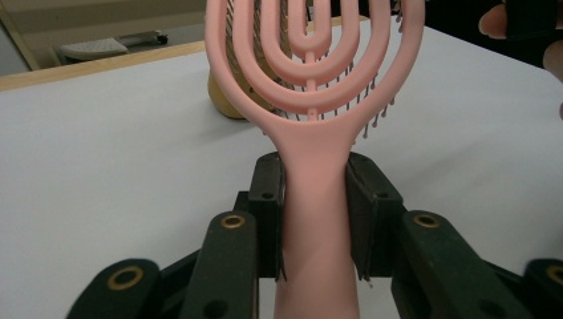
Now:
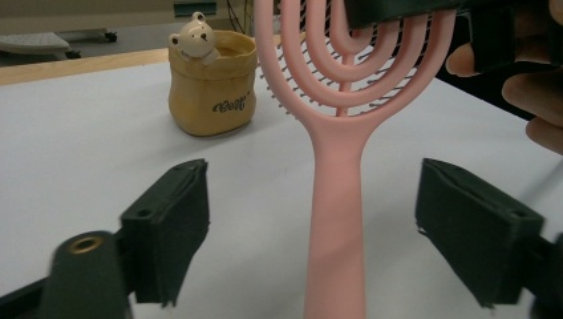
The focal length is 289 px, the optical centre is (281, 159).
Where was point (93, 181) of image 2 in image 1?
[139, 161]
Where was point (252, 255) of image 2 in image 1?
hidden
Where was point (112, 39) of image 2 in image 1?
[163, 41]
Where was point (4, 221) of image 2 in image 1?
[65, 195]
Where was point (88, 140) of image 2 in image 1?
[135, 124]
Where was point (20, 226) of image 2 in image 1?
[77, 200]
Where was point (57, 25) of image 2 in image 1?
[116, 31]
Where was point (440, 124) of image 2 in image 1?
[501, 100]
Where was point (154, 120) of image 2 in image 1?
[195, 104]
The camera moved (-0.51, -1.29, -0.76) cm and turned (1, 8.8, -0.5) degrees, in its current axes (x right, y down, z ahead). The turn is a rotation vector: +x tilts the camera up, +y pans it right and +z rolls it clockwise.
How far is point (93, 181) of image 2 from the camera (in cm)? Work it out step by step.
Match in image 1: (139, 161)
Lens distortion: small
With the camera's turn undone = (139, 161) rotated by (-1, -8.8, 0.5) degrees = (79, 165)
Disparity in y = 165 - 181 = -16 px
Pixels from centre = 165 - 159 = 6 px
Depth = (focal length * move down - pixels from centre * move ahead) / disparity = (289 * (-1.29) - 6 * (-0.76)) / (-16) = (-372.81 - (-4.56)) / (-16) = -368.25 / (-16) = 23.0 cm
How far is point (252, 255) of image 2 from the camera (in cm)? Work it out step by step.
Match in image 1: hidden, so can't triangulate
Estimated depth: about 19.1 cm
